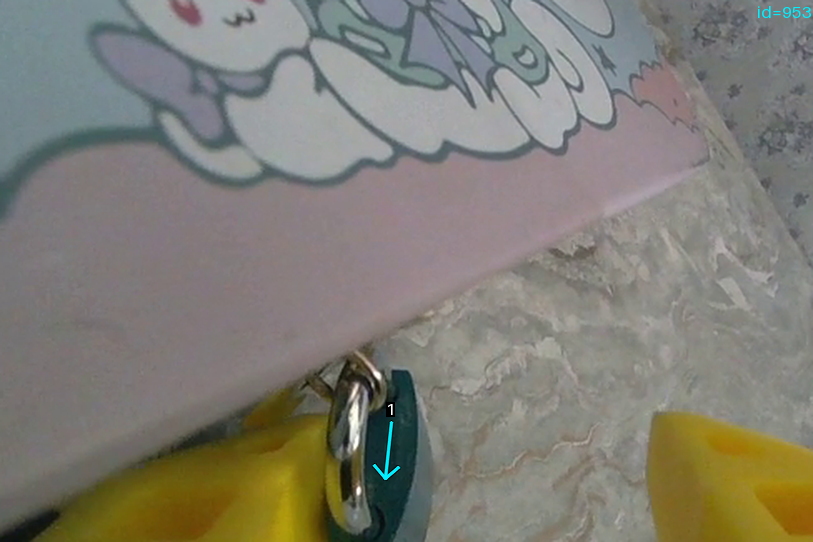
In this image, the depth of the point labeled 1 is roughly 0.09m.
